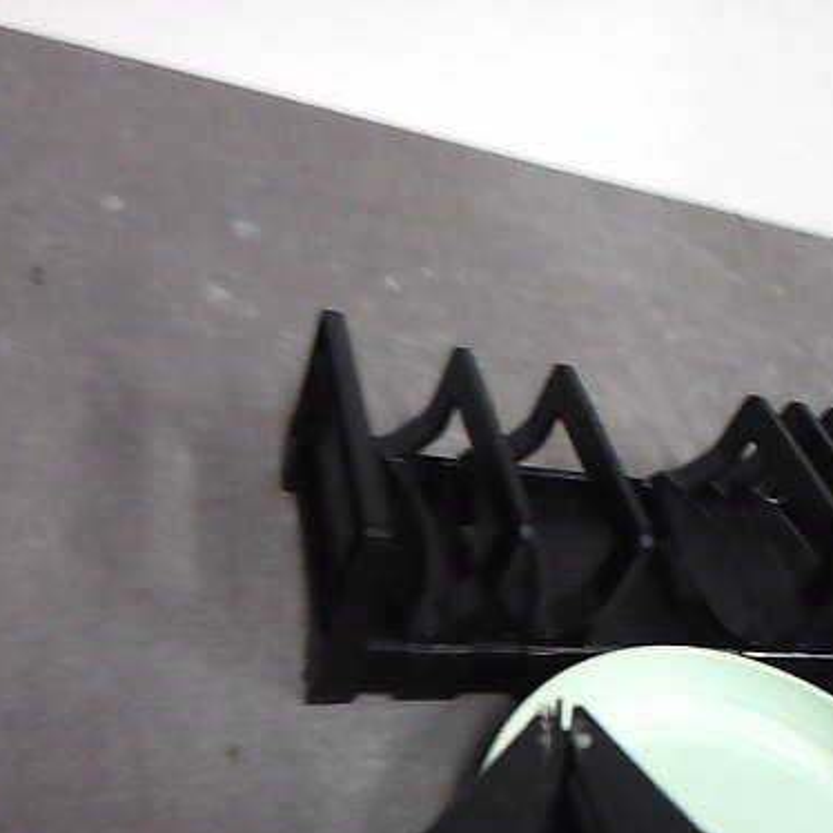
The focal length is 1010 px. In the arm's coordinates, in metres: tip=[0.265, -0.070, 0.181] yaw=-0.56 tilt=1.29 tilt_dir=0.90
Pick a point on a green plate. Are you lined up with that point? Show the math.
Green plate: pixel (776, 767)
Where the gripper would land if lowered straight down: below the image
Error right in the image ≈ 0.145 m
Error up in the image ≈ 0.159 m
Image right, in the arm's axes = (cos(yaw), sin(yaw)) = (cos(-0.56), sin(-0.56)) = (0.847, -0.531)
Image up, in the arm's axes = (-sin(yaw), cos(yaw)) = (0.531, 0.847)
Move = error right × image right + error up × image up = 0.145 × (0.847, -0.531) + 0.159 × (0.531, 0.847) = (0.207, 0.058) m
New position = tip + move = (0.265, -0.070) + (0.207, 0.058) = (0.472, -0.012) m
Length of the move = √(0.207² + 0.058²) = 0.215 m
Lined up (within 0.02 m)? 0.215 ≥ 0.02, so no
